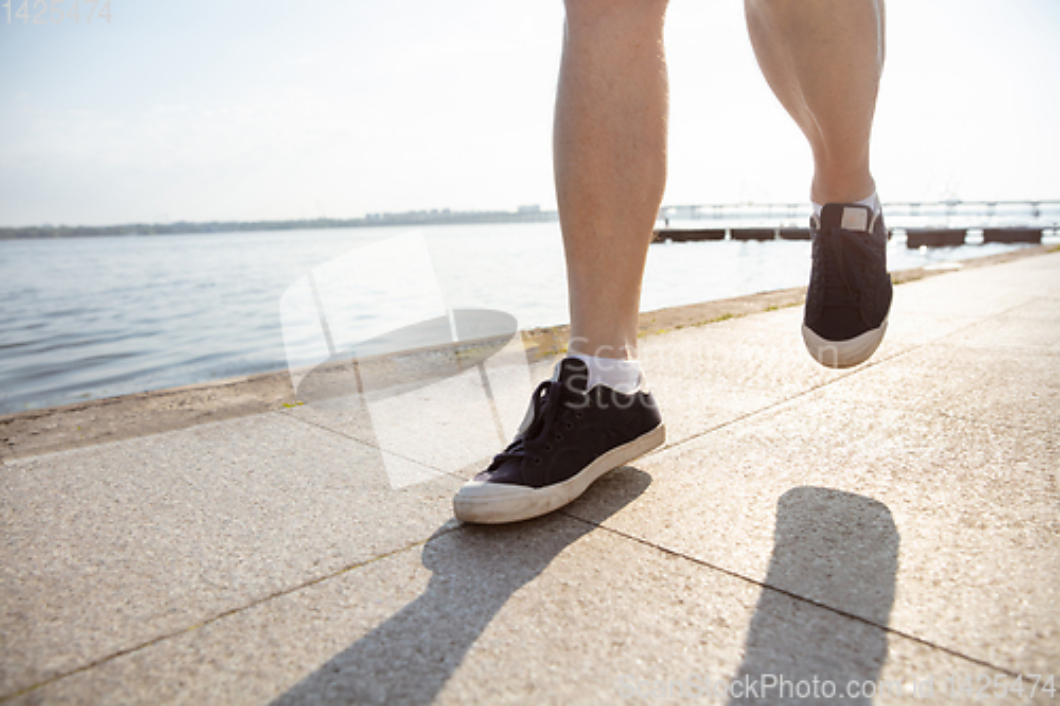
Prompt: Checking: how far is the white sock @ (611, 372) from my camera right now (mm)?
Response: 817

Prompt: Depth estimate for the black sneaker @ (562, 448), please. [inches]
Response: 30.3

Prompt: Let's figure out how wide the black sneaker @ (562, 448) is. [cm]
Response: 10.3

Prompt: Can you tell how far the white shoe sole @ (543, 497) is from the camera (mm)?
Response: 735

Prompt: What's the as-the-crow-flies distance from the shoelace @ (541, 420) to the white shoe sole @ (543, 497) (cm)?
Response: 8.5

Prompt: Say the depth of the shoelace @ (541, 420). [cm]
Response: 78.8

